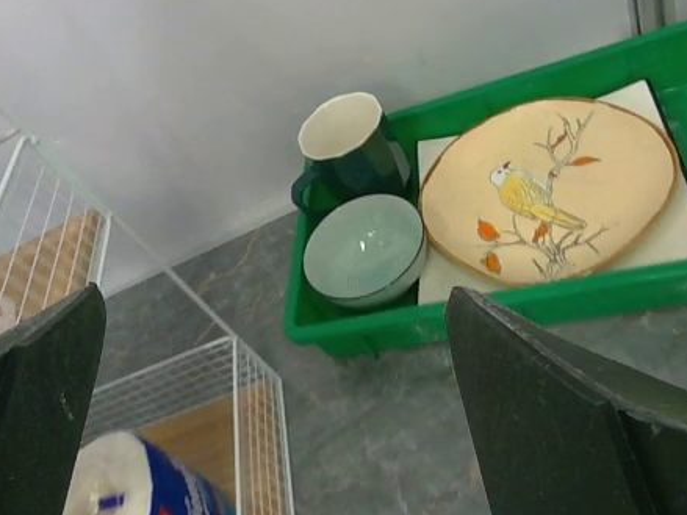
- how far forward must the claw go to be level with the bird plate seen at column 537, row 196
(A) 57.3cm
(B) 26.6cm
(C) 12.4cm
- B
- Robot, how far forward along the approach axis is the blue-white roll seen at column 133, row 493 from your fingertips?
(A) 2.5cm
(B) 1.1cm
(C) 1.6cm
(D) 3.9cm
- D
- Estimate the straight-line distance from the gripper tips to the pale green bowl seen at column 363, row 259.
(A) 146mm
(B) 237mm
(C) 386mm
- C
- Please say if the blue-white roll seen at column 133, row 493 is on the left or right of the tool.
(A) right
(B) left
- B
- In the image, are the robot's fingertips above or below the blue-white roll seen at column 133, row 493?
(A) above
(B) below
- A
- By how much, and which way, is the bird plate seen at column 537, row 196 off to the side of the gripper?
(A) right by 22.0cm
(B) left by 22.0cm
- A
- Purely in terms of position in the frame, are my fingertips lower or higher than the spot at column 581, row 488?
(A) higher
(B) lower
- A
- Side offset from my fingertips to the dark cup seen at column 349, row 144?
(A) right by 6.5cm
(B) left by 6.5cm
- A
